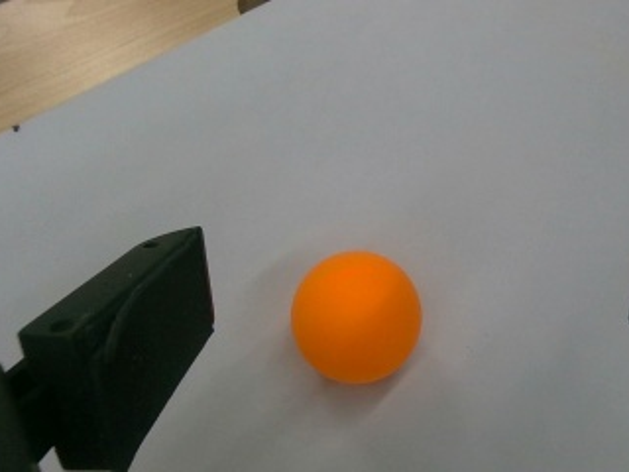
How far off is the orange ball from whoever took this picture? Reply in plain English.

Estimated at 12.3 cm.

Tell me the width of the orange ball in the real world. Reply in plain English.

Somewhere near 3.9 cm.

